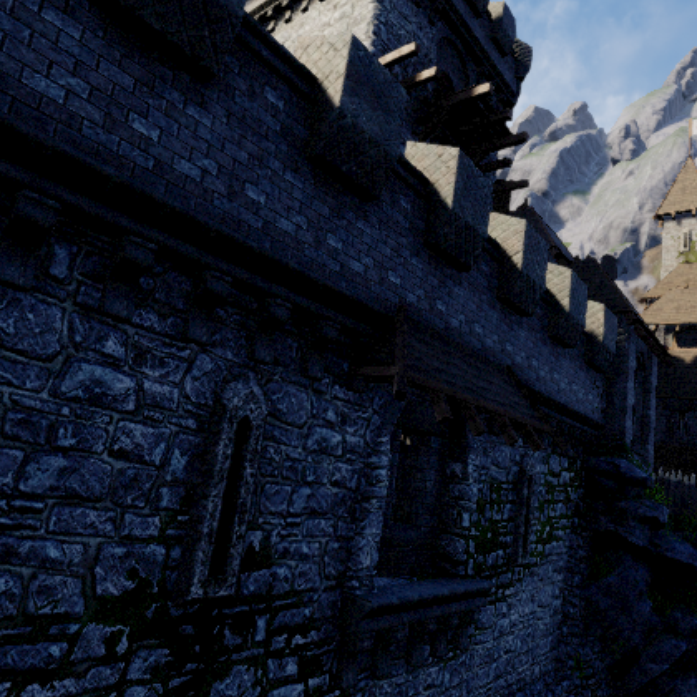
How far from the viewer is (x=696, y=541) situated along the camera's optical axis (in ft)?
64.3

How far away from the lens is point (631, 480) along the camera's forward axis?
17.1 m

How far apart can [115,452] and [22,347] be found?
1.41 metres

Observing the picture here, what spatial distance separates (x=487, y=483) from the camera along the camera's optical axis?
39.4 feet

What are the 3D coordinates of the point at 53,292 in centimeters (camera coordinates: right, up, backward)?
(-288, 54, -520)

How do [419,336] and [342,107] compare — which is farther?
[419,336]

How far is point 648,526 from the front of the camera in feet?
57.7

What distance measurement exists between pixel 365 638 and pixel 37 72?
815cm

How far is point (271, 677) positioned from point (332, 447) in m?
3.21

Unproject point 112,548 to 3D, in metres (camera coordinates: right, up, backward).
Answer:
(-2.49, -2.11, -5.58)

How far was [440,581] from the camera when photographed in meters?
10.1

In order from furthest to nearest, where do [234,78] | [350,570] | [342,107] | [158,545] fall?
[350,570] → [342,107] → [234,78] → [158,545]

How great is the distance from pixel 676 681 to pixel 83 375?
20.4 meters

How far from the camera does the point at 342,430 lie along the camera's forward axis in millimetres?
8351

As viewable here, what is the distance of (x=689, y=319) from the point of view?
34485mm

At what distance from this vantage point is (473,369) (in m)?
10.1

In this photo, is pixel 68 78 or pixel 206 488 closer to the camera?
pixel 68 78

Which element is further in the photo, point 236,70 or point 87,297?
point 236,70

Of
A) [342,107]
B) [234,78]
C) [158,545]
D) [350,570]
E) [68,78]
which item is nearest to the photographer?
[68,78]

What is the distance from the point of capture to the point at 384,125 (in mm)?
7780

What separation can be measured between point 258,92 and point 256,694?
7.79 metres

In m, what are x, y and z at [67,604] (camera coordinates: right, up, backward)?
(-2.78, -2.54, -5.24)

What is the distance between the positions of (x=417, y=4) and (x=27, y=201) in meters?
20.1
